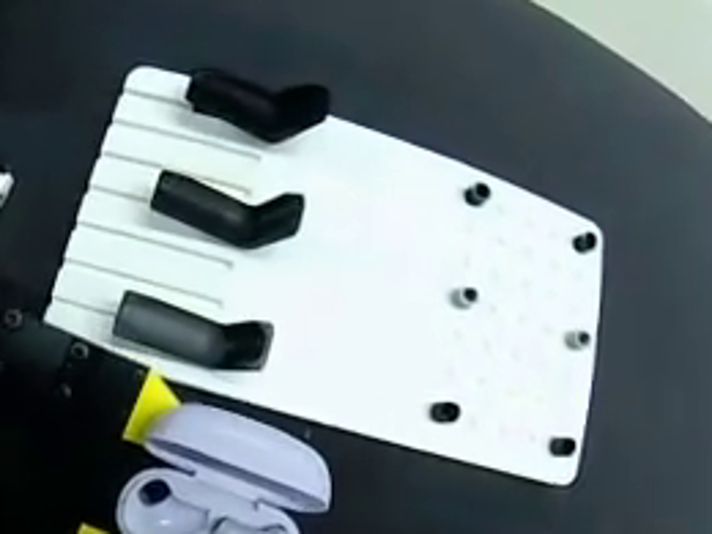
Report the depth value at the white board @ (436, 313). No need to be exact. Write numbers in words.
Answer:
Three hundred millimetres.
does the case @ (247, 480) sit further than 80 millimetres away from the lens
(Y/N)
Answer:
Y.
Would you say the point at (406, 173) sits under 600 millimetres away from the camera? (Y/N)
Answer:
Y.
200 millimetres — is the point at (647, 297) closer than that to the camera? (Y/N)
Answer:
N.
Is the distance from the camera to the point at (510, 121) greater than the distance to the point at (425, 299)? (Y/N)
Answer:
Y.
Let me check the distance from the case @ (247, 480) to the point at (614, 431). No need to be exact. Write numbers in words.
Answer:
Two hundred seventy-eight millimetres.
How far from the white board @ (436, 313) is the point at (455, 425)? No need to be exact. Write numbers in words.
Answer:
Fifty-eight millimetres.
the depth at the point at (614, 431)? No need to be exact. Write numbers in words.
Answer:
Three hundred twenty-nine millimetres.
